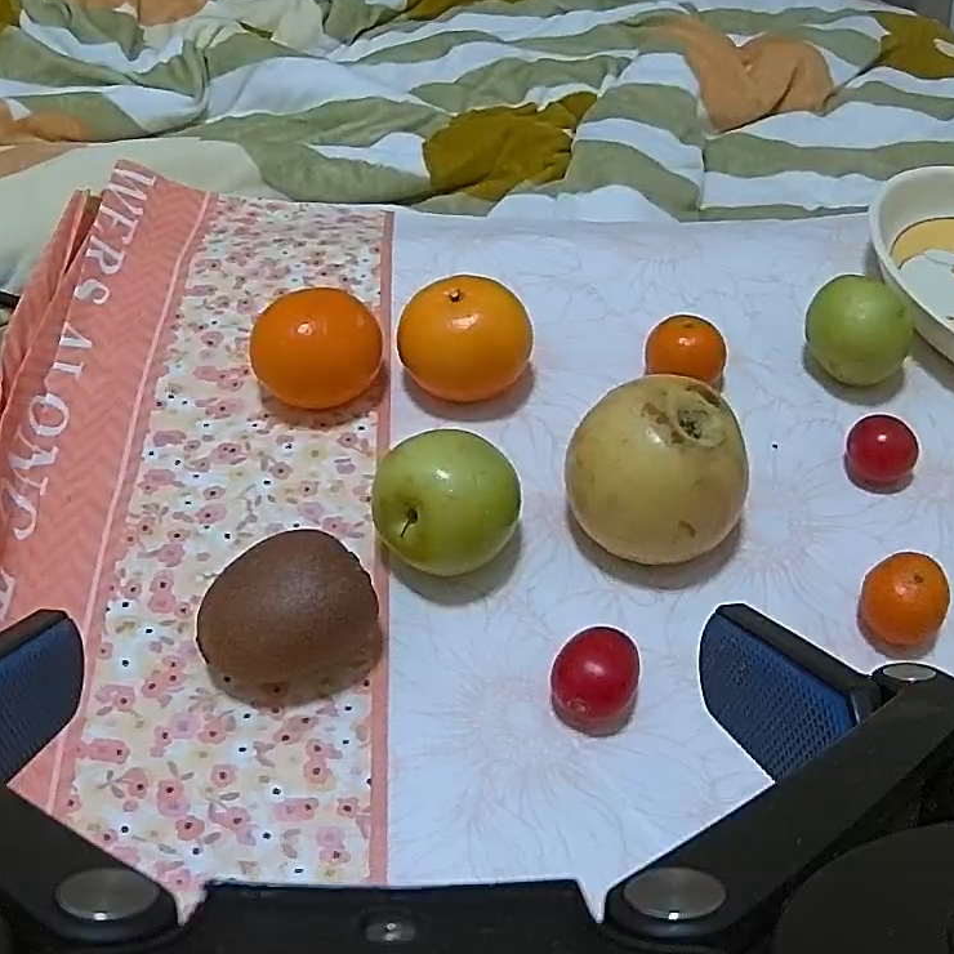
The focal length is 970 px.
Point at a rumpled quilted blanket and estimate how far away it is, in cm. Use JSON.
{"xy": [160, 80], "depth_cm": 103.4}
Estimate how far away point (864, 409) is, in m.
0.419
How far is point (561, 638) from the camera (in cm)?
34.3
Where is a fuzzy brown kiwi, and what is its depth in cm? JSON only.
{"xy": [289, 615], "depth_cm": 31.8}
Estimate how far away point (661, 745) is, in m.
0.309
